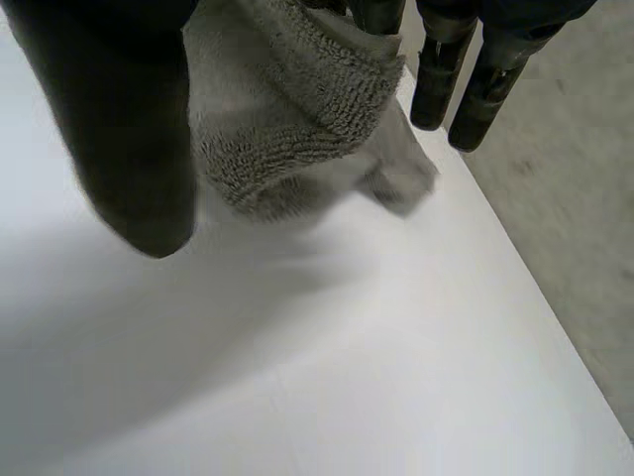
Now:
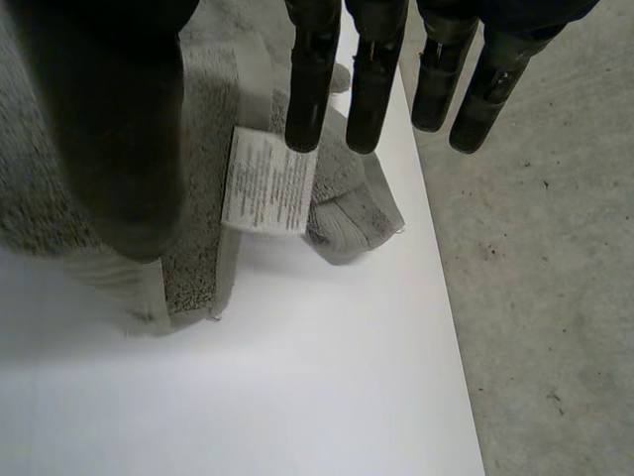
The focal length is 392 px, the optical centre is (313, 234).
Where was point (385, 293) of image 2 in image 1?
[449, 232]
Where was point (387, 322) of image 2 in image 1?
[460, 257]
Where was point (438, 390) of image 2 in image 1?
[521, 303]
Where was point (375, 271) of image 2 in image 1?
[434, 216]
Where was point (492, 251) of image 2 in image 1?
[526, 164]
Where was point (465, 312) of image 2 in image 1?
[519, 229]
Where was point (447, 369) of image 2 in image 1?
[521, 283]
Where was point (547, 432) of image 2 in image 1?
[632, 310]
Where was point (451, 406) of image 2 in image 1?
[536, 314]
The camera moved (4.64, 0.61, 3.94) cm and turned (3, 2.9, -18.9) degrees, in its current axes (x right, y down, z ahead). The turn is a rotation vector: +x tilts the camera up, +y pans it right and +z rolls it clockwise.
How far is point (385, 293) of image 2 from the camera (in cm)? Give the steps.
In image 1: (449, 232)
Lens distortion: small
With the camera's turn undone = (449, 232) rotated by (-3, -2.9, 18.9) degrees = (418, 292)
Disparity in x = 418 − 385 = 33 px
Pixels from centre = 418 − 313 = 105 px
Depth = (focal length × move right − pixels from centre × move ahead) ÷ disparity = (392 × 4.64 − 105 × 3.94) ÷ 33 = (1818.88 − 413.7) ÷ 33 = 1405.18 ÷ 33 = 42.6 cm
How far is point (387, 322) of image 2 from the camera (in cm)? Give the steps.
In image 1: (460, 257)
Lens distortion: small
With the camera's turn undone = (460, 257) rotated by (-3, -2.9, 18.9) degrees = (421, 320)
Disparity in x = 421 − 387 = 34 px
Pixels from centre = 421 − 313 = 108 px
Depth = (focal length × move right − pixels from centre × move ahead) ÷ disparity = (392 × 4.64 − 108 × 3.94) ÷ 34 = (1818.88 − 425.52) ÷ 34 = 1393.36 ÷ 34 = 41.0 cm
